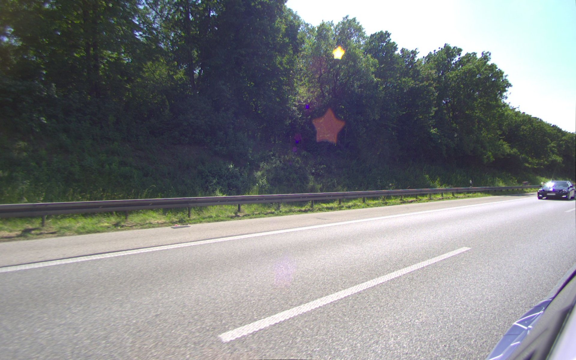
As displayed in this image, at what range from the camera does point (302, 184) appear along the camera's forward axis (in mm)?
18834

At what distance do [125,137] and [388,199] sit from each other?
17.0 metres

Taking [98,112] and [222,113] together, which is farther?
[222,113]

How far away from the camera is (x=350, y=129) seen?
28.0 meters

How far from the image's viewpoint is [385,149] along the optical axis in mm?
29380

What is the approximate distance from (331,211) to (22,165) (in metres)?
12.5

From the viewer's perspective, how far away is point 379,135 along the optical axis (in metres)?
29.3

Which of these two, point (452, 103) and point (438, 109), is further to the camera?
point (452, 103)

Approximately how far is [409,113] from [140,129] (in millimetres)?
26295

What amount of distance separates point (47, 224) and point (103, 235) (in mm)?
1783

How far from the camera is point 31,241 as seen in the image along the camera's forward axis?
6851 millimetres

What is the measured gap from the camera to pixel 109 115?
15.3 m

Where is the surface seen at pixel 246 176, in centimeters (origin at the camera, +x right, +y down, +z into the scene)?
(-211, -1, 1654)

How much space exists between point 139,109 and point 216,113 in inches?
181

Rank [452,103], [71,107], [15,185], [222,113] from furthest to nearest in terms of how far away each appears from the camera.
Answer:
[452,103], [222,113], [71,107], [15,185]

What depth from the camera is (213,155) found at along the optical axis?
59.4 feet

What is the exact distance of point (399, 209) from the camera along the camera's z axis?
14.3m

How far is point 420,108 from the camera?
101 ft

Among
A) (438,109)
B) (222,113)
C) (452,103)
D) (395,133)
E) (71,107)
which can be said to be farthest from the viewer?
(452,103)

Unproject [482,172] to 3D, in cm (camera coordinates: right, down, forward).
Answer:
(2693, -52, 4035)

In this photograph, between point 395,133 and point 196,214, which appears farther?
point 395,133

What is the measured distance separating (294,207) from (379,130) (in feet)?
63.9

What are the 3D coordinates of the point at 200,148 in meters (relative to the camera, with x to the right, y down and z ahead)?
(-5.10, -1.63, 18.12)
